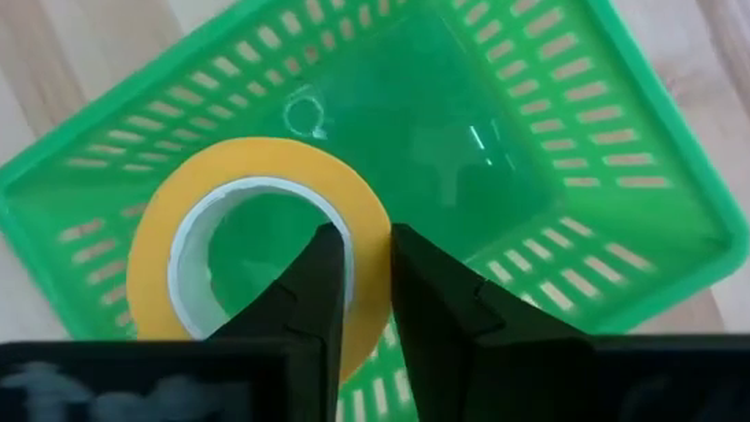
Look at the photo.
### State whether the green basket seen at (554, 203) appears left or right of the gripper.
From what I can see, right.

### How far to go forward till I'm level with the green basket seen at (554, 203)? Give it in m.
Roughly 0.053 m.

